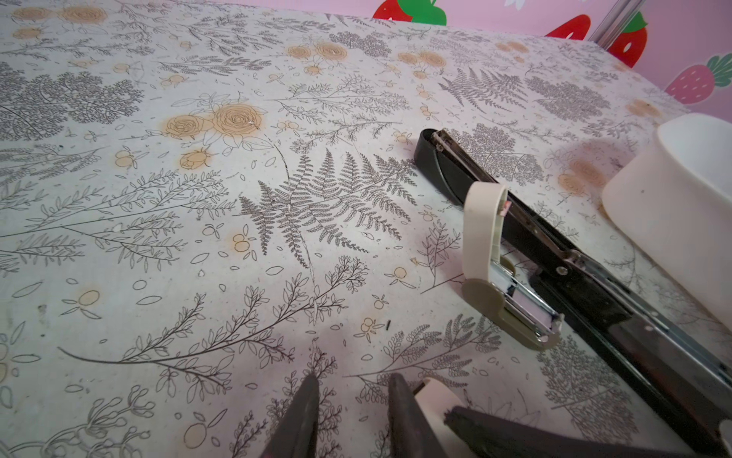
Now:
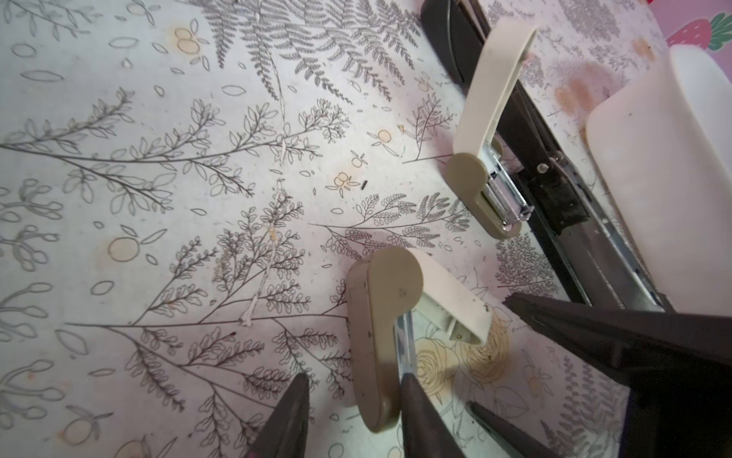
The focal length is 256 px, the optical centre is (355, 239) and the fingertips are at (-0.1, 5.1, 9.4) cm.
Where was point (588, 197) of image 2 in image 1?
[625, 289]
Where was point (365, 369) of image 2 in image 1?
out of view
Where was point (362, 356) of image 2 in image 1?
out of view
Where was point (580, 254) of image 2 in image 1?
[639, 352]
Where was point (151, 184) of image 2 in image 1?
[216, 369]
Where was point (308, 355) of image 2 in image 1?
out of view
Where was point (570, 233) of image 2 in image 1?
[617, 331]
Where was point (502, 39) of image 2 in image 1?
[478, 199]
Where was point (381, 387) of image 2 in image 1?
out of view
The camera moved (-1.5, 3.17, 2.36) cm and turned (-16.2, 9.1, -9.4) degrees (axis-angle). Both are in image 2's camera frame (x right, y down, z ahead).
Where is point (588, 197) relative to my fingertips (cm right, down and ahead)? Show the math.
In image 1: (625, 289)
Lens distortion: small, but non-square pixels can throw off triangulation
Depth by eye: about 16.6 cm
Right of the camera: about 15.2 cm
Down from the camera: about -2.6 cm
From the fingertips = (right, down, depth) - fingertips = (15.2, -2.6, 16.6) - (-0.1, 5.1, 9.4) = (15.3, -7.7, 7.2) cm
If I closed now, would that point be between the fingertips? no
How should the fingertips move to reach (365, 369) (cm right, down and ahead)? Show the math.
In image 1: out of view, so can't triangulate
Depth by eye: about 10.0 cm
Right of the camera: about 0.4 cm
Down from the camera: about 4.7 cm
From the fingertips = (right, down, depth) - fingertips = (0.4, 4.7, 10.0) - (-0.1, 5.1, 9.4) = (0.5, -0.4, 0.6) cm
If I closed now, would that point be between the fingertips? maybe
